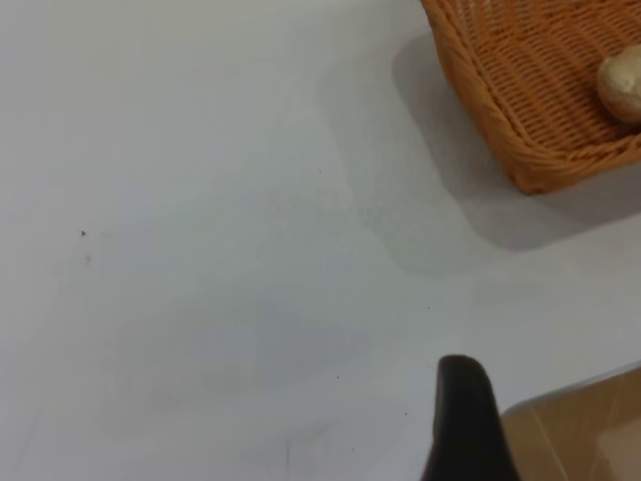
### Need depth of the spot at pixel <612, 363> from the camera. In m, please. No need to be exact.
0.42

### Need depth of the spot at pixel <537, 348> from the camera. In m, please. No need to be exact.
0.43

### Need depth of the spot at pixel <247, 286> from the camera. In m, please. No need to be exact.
0.46

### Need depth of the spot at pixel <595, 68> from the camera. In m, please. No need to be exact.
0.51

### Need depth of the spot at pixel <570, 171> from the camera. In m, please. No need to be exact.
0.38

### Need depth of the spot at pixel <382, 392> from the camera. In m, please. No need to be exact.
0.42

